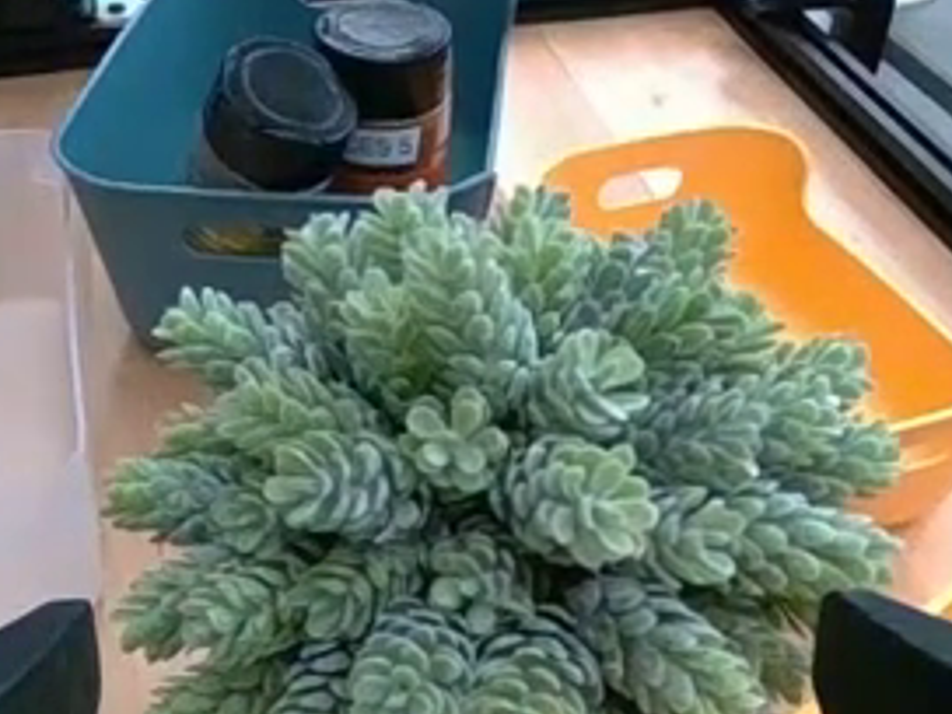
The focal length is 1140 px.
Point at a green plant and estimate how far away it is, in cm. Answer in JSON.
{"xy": [481, 519], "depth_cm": 19.6}
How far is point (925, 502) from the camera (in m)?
0.325
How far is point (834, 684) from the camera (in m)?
0.103
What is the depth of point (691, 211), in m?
0.233
